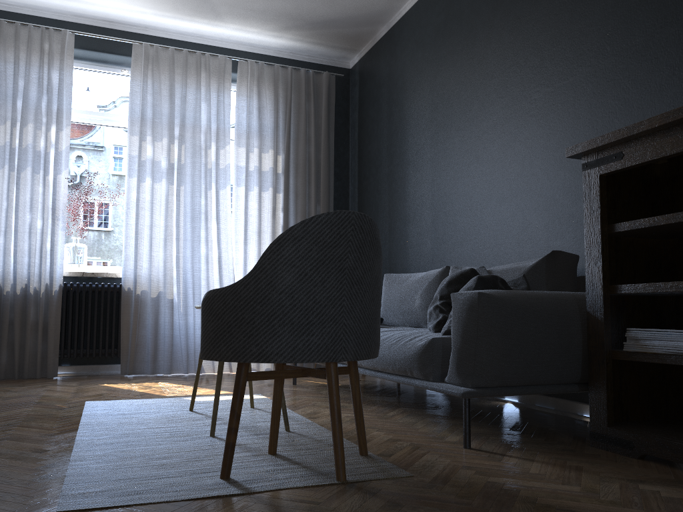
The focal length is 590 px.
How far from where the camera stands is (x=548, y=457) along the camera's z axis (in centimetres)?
209

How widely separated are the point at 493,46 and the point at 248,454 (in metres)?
2.86

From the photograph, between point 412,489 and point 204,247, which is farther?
point 204,247

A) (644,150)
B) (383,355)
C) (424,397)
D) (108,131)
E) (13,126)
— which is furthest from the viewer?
(108,131)

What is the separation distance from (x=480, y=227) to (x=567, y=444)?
1.70 m

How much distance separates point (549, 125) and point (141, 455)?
8.35 feet

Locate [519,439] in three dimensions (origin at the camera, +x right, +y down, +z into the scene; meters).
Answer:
(0.72, 0.70, 2.39)

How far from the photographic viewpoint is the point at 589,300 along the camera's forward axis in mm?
2291

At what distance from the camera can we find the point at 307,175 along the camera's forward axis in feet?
17.7

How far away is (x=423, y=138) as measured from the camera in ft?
14.6

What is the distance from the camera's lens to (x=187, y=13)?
4927 mm

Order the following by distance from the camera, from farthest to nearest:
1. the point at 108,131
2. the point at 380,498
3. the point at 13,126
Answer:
the point at 108,131, the point at 13,126, the point at 380,498

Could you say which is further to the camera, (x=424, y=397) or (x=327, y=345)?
(x=424, y=397)

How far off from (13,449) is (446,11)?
3.76 m

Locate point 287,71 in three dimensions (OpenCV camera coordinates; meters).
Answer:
(-0.50, -1.79, 5.46)

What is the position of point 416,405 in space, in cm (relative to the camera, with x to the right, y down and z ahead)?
(42, 78, 329)

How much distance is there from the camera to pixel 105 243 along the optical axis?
514cm

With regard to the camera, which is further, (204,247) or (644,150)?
(204,247)

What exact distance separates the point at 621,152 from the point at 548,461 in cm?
114

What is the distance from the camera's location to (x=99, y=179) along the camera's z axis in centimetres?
516

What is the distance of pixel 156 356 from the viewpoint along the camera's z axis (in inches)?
191

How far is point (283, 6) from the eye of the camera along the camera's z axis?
4.81 metres

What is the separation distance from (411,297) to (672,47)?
1.91m
